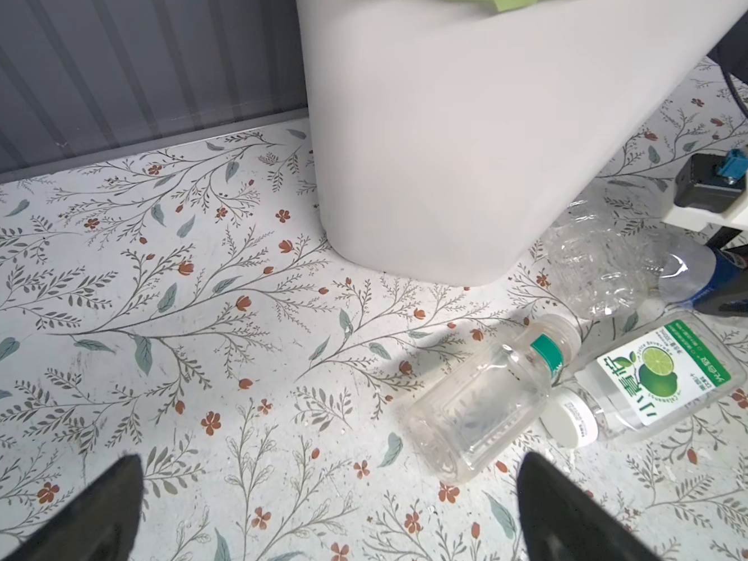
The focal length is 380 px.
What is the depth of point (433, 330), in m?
0.362
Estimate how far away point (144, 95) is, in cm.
47.3
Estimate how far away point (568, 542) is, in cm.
7.5
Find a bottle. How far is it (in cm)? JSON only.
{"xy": [665, 373], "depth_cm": 30.1}
